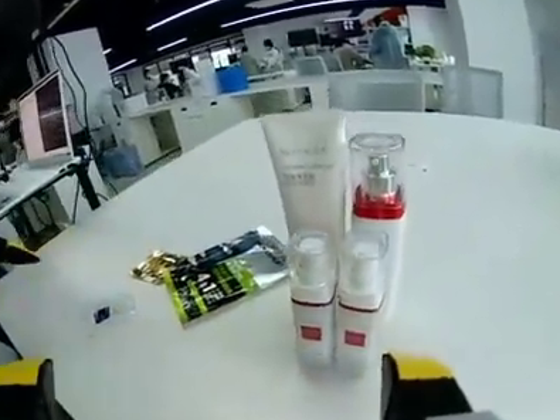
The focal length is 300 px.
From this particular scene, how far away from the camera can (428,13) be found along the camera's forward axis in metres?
3.864

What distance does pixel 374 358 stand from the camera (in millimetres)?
223

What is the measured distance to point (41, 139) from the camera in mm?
618

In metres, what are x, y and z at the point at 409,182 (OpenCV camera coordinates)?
(0.235, -0.051, 0.502)

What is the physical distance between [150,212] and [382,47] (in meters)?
4.008

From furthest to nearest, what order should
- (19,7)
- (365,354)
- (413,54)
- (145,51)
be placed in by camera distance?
(145,51)
(413,54)
(19,7)
(365,354)

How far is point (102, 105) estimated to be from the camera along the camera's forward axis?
3322 mm

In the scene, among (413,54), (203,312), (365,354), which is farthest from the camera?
(413,54)

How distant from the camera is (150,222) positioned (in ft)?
1.703

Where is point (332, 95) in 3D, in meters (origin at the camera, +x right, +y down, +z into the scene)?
(0.247, -0.499, 1.241)

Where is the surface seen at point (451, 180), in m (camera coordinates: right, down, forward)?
(0.320, -0.056, 0.484)

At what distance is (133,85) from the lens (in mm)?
4783

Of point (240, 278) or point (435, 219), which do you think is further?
point (435, 219)

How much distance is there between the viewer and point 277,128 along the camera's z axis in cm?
20.4

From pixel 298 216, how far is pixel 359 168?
2.34 inches

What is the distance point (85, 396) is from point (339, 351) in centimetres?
23.8

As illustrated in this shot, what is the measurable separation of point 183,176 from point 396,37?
388.1 centimetres

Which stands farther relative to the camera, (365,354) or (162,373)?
(162,373)

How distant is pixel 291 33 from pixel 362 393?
577.6 cm

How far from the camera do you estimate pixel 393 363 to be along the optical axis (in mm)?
90

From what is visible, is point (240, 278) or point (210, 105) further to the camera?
point (210, 105)

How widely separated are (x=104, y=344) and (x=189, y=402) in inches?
5.30

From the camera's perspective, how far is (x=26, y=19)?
13.20 inches
